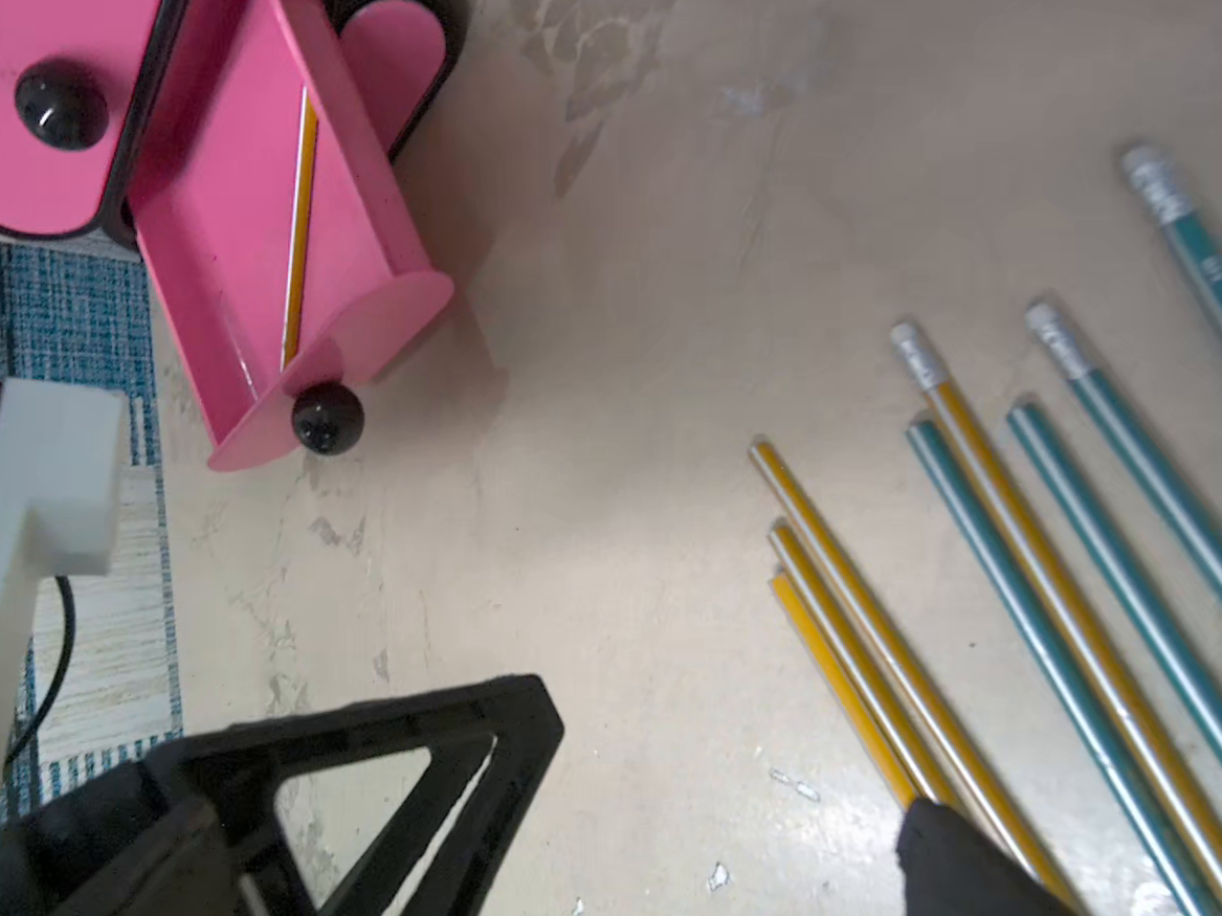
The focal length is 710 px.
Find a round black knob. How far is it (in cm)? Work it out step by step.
Location: (60, 103)
Edge pixels: (27, 126), (97, 86)
Size in pixels = sqrt((97 - 27)**2 + (126 - 86)**2) = 81 px
Real size ~ 3.0 cm
Distance = focal length * real size / size in pixels = 710 * 3.0 / 81 = 26.3 cm
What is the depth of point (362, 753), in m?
0.130
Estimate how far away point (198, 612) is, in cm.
63.4
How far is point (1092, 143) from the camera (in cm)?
17.4
